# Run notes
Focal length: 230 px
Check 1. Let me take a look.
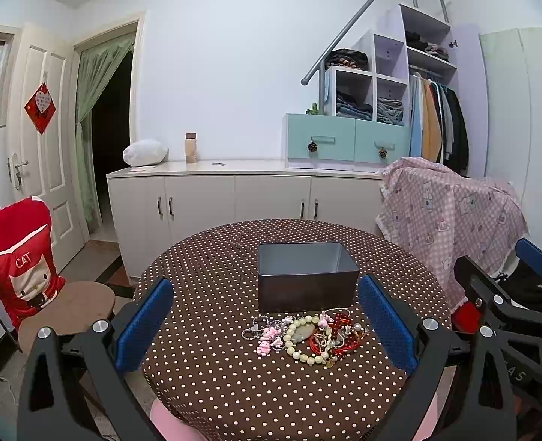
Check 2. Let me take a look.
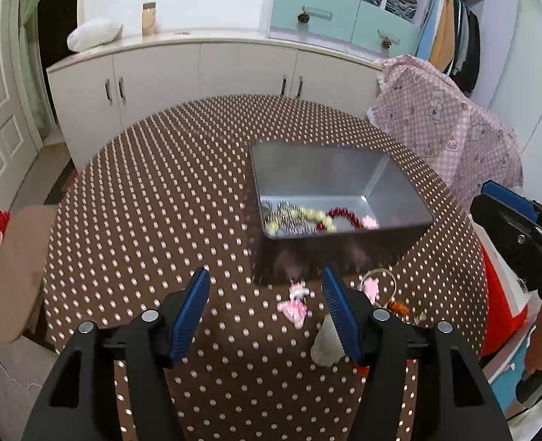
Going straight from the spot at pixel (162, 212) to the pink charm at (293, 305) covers 14.3 centimetres.
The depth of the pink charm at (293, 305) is 16.2 centimetres.
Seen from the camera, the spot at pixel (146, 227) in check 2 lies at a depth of 18.8 centimetres.
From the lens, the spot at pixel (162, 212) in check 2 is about 20.1 centimetres away.
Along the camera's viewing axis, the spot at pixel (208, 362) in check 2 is 13.0 centimetres out.
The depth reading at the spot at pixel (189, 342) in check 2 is 7.8 centimetres.
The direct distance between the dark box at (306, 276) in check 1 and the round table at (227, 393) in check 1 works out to 17.5 centimetres.
